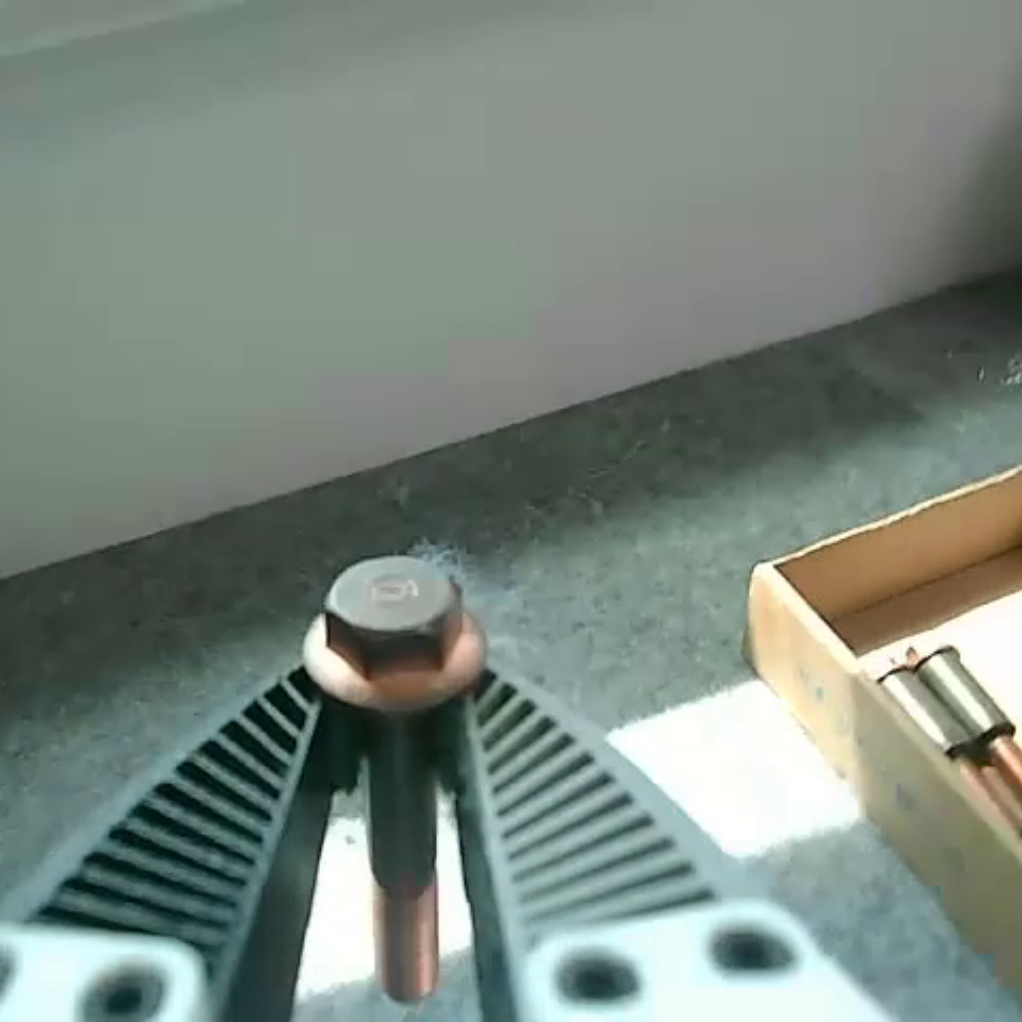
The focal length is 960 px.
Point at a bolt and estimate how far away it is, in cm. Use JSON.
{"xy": [397, 635], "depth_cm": 11.3}
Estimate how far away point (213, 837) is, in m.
0.091
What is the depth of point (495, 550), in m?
0.464
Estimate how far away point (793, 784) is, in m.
0.350
